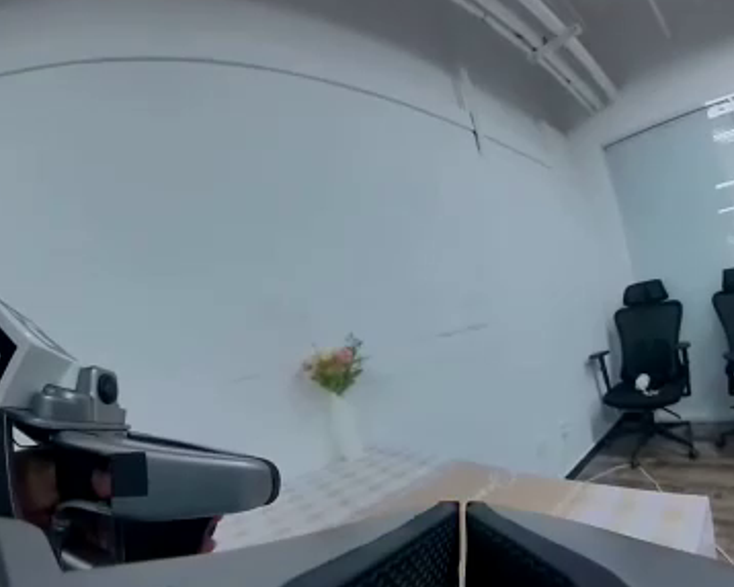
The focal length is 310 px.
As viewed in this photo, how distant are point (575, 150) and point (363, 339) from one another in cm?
256.4

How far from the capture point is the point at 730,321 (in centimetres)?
106.3

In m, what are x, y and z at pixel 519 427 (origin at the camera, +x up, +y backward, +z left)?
(-0.641, -1.260, -0.705)

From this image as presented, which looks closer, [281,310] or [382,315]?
[281,310]

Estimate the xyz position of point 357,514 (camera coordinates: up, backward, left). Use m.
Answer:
(-0.424, -0.532, 0.043)

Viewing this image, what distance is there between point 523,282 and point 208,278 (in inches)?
55.56

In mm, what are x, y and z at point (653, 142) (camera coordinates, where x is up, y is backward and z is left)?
(1297, -1654, -2036)

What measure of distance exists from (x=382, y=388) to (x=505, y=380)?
643mm

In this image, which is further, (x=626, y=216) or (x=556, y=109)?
(x=556, y=109)

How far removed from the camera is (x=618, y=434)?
1612 mm

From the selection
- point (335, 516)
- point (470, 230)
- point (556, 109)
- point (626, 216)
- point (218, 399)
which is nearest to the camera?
point (335, 516)

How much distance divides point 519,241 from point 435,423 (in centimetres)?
111.9

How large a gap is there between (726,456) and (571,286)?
1497 millimetres

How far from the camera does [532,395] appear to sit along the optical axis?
135.5 centimetres

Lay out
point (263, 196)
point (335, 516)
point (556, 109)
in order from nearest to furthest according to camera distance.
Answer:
point (335, 516) < point (263, 196) < point (556, 109)

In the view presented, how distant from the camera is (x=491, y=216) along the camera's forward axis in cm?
152.0

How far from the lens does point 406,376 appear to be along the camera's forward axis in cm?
108.5

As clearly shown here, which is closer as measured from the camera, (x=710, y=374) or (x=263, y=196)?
(x=263, y=196)

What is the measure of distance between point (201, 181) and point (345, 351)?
68.4 centimetres

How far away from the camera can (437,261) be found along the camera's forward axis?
4.220 feet

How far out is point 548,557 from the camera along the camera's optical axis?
4.7 centimetres

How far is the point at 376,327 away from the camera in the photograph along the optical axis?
1089 mm

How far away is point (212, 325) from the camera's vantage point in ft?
2.903
